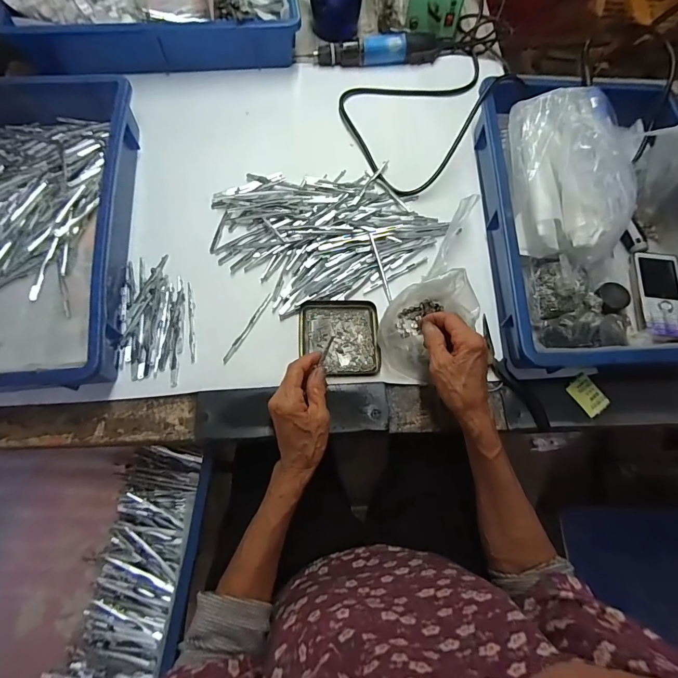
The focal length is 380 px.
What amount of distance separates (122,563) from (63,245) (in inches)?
16.79

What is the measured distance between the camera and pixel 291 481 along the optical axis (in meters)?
0.379

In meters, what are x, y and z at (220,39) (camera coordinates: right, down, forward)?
(-0.189, -0.478, 0.611)

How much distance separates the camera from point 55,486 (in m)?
0.551

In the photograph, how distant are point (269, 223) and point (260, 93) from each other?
27.4 centimetres

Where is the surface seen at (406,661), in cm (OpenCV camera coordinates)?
(4.3, 20.4, 24.2)

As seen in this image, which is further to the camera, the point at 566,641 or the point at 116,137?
the point at 116,137

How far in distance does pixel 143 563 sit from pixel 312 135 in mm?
661

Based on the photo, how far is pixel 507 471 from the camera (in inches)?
14.99

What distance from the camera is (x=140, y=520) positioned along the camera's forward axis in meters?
0.531

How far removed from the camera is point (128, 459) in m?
0.564

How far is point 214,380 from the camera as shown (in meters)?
0.443

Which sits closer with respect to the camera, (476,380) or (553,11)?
(476,380)

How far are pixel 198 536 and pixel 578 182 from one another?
0.647 meters

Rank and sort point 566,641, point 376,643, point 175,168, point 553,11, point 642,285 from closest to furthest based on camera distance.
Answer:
point 376,643, point 566,641, point 642,285, point 175,168, point 553,11

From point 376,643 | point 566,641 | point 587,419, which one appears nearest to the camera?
point 376,643

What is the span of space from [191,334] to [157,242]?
0.146 m

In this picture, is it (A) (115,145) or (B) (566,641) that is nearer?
(B) (566,641)

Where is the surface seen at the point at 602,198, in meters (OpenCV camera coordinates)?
(0.307, -0.163, 0.445)

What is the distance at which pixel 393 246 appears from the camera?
53.0cm

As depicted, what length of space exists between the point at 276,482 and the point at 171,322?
0.232 m

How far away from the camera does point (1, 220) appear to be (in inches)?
19.65

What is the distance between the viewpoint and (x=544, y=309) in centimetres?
48.0
